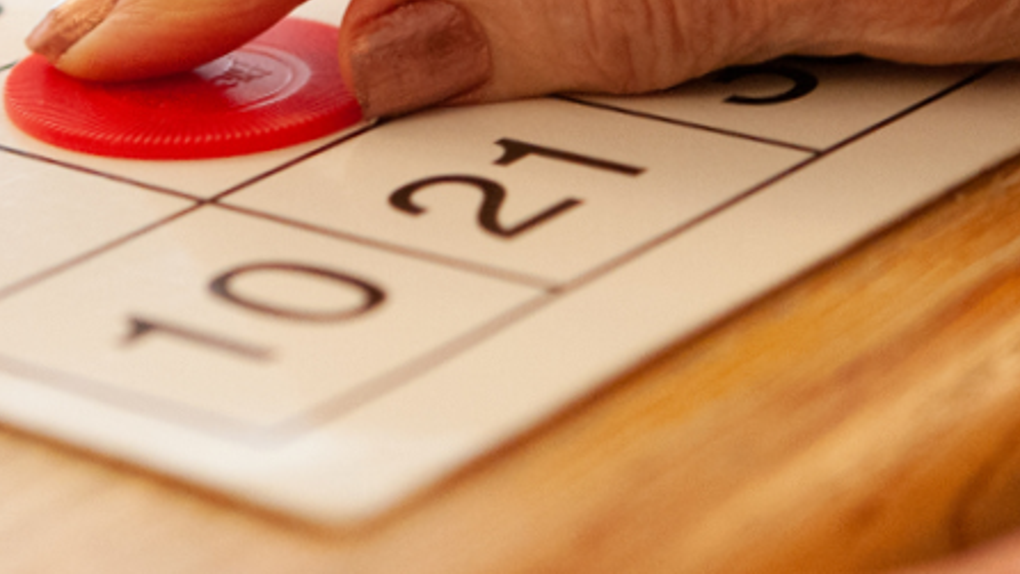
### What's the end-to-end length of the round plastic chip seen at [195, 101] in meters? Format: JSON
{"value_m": 0.03}

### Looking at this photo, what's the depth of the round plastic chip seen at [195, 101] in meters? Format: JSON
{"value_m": 0.35}

